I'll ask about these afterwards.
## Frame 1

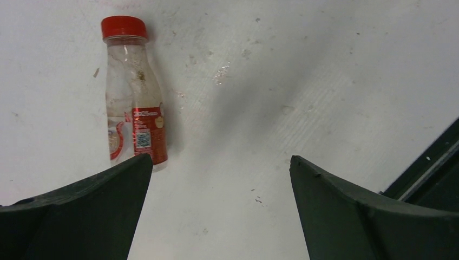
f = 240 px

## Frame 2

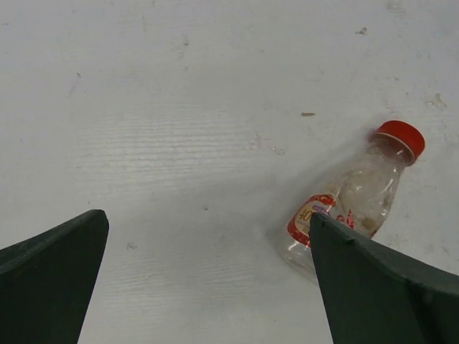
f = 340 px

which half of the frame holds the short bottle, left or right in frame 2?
right

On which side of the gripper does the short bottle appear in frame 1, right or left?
left

